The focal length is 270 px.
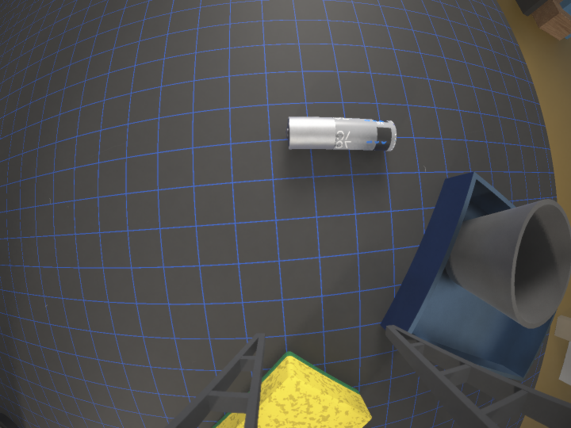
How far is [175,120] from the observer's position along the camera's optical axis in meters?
0.174

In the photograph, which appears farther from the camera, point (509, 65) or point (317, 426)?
point (509, 65)

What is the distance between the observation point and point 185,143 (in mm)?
174

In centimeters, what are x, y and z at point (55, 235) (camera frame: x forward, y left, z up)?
(16.7, 19.2, -1.8)

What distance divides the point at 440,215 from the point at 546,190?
0.170m

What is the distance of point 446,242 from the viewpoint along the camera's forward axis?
14.8 centimetres

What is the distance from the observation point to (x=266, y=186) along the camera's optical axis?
0.176 m

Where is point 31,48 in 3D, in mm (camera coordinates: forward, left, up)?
(168, 294, 191)

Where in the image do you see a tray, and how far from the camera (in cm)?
(453, 303), 17.7 cm

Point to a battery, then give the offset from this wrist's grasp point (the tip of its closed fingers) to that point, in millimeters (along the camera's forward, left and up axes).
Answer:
(340, 133), offset (29, -12, 113)

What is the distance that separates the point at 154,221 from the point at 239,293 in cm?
7.7

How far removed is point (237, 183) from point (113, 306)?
0.135m

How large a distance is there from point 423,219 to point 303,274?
3.82 inches

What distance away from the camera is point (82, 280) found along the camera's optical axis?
167 mm

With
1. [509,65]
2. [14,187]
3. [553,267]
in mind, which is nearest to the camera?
[553,267]

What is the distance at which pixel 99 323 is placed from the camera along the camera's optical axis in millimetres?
167

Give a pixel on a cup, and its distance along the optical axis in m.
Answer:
(496, 257), 0.113 m

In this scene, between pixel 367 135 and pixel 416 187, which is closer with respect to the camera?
pixel 367 135

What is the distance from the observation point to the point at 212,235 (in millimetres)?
173

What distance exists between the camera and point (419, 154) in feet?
0.595
